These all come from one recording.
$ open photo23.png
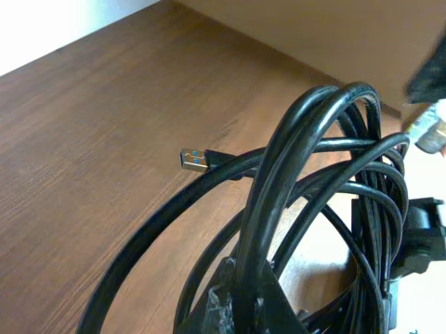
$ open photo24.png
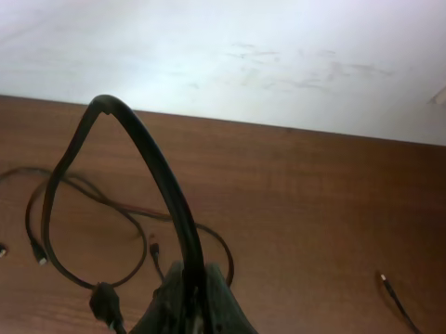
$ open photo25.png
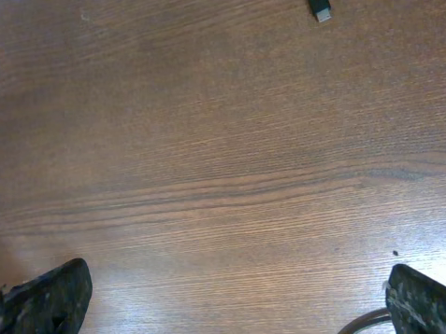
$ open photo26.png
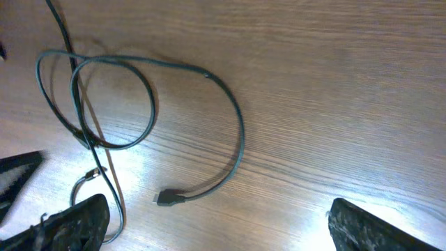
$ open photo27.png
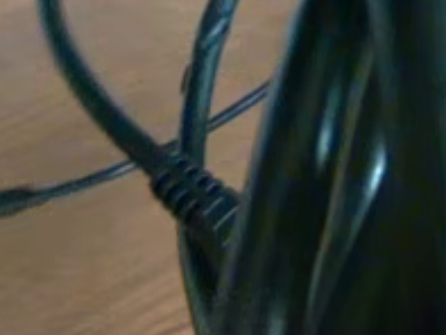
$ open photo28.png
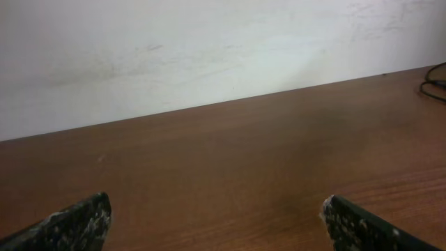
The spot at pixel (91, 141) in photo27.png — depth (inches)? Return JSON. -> {"result_in": 19.5}
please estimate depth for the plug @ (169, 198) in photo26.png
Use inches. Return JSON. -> {"result_in": 13.2}
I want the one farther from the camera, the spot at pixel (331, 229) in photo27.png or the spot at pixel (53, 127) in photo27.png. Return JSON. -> {"result": "spot at pixel (53, 127) in photo27.png"}
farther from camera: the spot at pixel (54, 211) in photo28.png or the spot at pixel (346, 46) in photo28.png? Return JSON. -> {"result": "spot at pixel (346, 46) in photo28.png"}
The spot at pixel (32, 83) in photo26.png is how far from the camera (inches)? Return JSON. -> {"result_in": 15.4}
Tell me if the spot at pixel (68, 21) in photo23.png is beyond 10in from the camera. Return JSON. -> {"result": true}
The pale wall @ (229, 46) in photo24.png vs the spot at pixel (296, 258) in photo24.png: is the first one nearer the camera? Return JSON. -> {"result": true}
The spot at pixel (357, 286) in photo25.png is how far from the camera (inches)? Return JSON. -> {"result_in": 10.8}
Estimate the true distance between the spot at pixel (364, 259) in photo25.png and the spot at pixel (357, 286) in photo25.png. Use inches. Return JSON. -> {"result_in": 1.1}
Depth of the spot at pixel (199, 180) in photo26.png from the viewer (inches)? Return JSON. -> {"result_in": 12.9}
